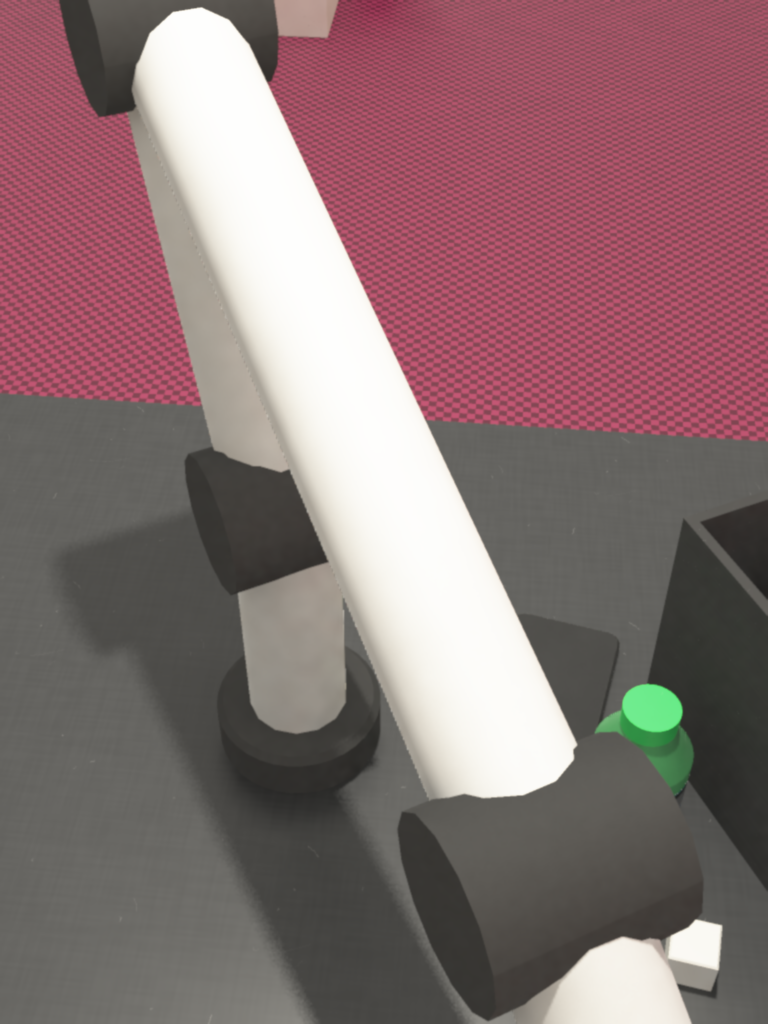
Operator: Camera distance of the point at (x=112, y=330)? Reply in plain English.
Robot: The estimated depth of the point at (x=112, y=330) from the camera is 2.509 meters.
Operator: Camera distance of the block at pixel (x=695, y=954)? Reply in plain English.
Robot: The estimated depth of the block at pixel (x=695, y=954) from the camera is 0.674 meters.
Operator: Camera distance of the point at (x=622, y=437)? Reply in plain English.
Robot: The estimated depth of the point at (x=622, y=437) from the camera is 1.002 meters.
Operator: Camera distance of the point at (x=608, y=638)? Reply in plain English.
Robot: The estimated depth of the point at (x=608, y=638) from the camera is 0.848 meters.
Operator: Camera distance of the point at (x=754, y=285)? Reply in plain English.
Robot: The estimated depth of the point at (x=754, y=285) from the camera is 2.614 meters.
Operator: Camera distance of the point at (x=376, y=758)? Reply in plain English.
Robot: The estimated depth of the point at (x=376, y=758) from the camera is 0.791 meters.
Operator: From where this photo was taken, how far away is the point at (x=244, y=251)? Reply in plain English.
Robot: The point at (x=244, y=251) appears at a camera distance of 0.526 meters.
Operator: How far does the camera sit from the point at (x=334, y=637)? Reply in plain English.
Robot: Relative to the camera, the point at (x=334, y=637) sits at a depth of 0.722 meters.
